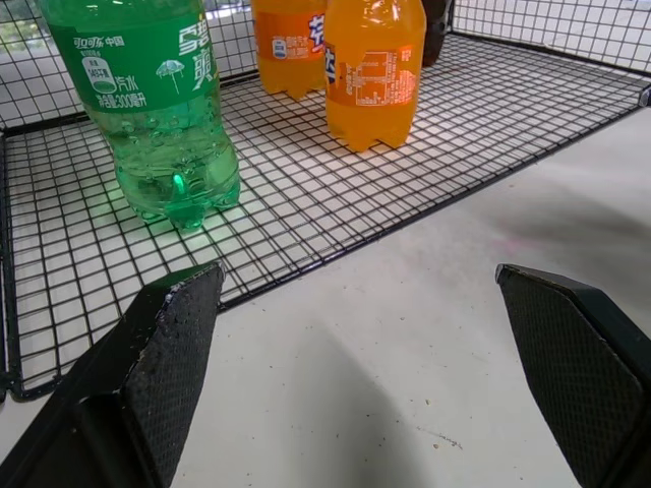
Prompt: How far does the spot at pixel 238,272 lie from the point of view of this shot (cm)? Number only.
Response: 19.1

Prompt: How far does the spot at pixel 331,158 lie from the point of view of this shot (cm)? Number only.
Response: 27.1

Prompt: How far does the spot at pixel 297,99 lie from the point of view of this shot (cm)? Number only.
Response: 34.8

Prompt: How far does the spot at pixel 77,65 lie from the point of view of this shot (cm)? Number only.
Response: 16.2

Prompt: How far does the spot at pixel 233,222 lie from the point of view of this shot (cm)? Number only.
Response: 22.3

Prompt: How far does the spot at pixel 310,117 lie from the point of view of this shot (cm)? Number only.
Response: 32.0

